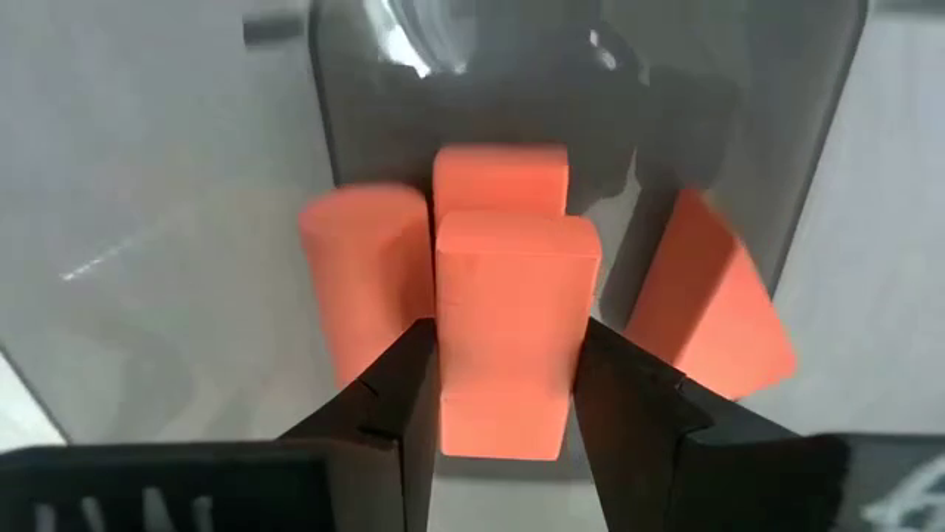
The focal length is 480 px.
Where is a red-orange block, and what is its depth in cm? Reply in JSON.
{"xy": [517, 259], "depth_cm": 8.5}
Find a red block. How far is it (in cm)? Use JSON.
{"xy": [703, 319], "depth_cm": 10.7}
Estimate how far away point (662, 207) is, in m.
0.128
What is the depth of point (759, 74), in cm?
11.1
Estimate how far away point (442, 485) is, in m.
0.189
